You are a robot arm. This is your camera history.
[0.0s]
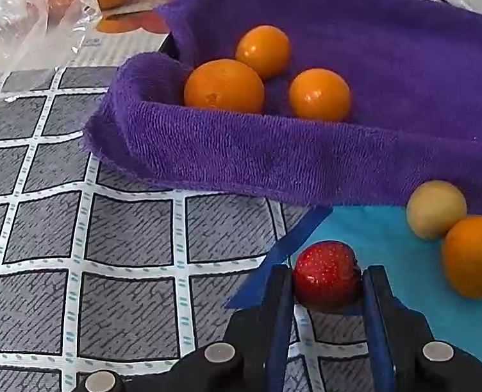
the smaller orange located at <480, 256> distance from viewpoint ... 127 millimetres
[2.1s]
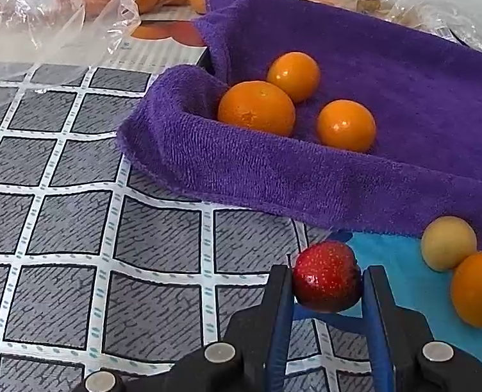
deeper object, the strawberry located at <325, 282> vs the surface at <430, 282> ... The surface at <430, 282>
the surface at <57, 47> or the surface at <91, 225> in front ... The surface at <91, 225>
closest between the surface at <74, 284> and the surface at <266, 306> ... The surface at <266, 306>
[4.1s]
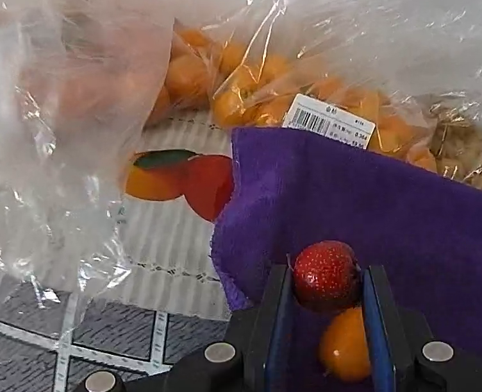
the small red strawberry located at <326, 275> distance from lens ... 111 millimetres
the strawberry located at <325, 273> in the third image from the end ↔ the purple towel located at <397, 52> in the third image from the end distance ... 233 millimetres
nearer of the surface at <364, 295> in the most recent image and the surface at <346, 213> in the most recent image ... The surface at <364, 295> in the most recent image
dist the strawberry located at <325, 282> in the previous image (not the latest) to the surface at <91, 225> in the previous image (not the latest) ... 103 millimetres
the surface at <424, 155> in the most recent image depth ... 250 millimetres
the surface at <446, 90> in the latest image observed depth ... 273 millimetres
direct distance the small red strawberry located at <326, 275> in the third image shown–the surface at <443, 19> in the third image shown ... 237 millimetres
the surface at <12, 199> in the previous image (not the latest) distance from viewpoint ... 169 millimetres
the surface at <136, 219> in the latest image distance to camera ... 218 millimetres
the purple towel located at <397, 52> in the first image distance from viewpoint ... 275 millimetres
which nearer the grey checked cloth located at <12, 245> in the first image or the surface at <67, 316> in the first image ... The surface at <67, 316> in the first image
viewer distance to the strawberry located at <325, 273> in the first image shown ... 111 millimetres
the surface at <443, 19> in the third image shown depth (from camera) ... 243 millimetres
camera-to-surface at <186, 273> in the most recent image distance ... 201 millimetres
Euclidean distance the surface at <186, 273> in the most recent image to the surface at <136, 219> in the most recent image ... 44 millimetres
